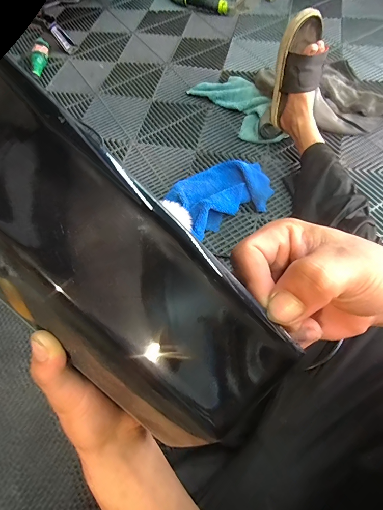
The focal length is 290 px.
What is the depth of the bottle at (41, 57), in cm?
104.4
